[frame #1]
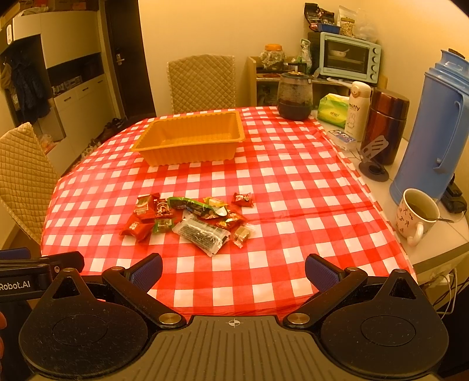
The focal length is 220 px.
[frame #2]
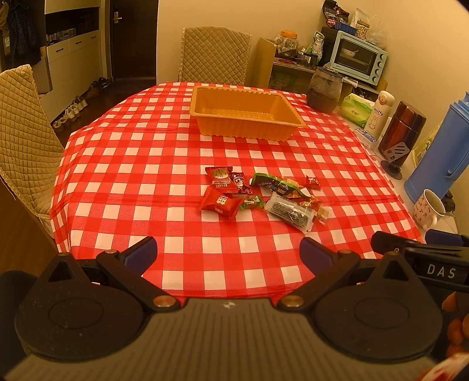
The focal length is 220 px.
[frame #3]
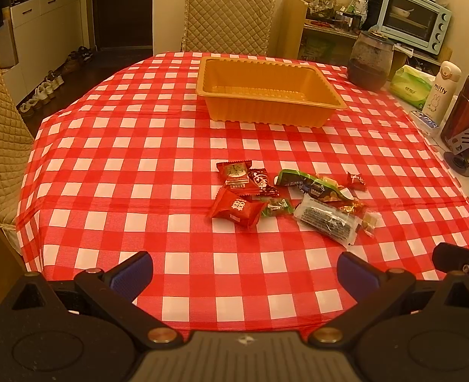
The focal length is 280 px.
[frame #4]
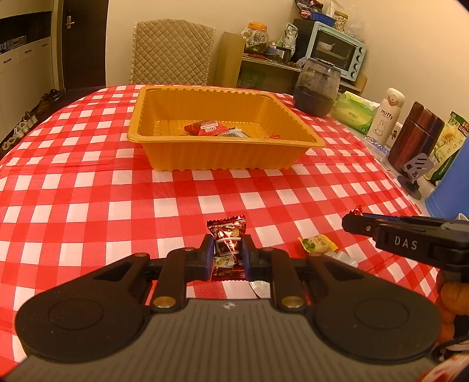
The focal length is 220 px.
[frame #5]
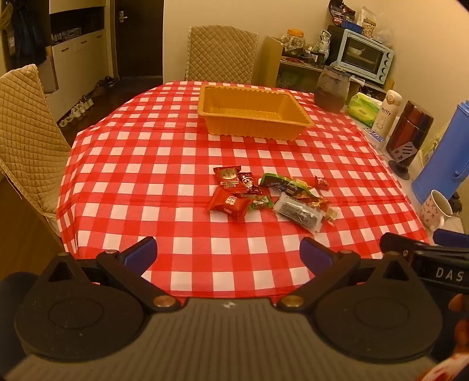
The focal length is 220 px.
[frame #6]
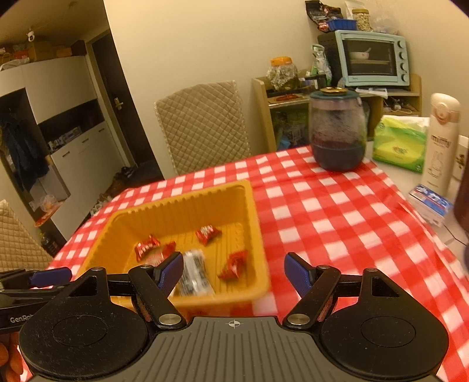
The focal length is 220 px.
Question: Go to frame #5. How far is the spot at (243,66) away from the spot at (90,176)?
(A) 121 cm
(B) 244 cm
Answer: A

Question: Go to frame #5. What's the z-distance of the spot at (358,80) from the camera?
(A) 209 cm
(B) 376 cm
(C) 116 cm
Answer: C

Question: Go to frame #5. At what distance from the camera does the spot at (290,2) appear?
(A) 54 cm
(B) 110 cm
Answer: B

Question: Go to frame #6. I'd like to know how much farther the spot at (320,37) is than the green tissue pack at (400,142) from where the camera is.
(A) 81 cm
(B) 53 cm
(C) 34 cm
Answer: B

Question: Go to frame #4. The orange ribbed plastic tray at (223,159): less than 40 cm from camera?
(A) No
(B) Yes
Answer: B

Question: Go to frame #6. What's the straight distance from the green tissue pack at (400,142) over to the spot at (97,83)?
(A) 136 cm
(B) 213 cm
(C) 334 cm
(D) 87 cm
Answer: C

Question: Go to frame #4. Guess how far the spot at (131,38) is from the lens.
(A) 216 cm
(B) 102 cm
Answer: B

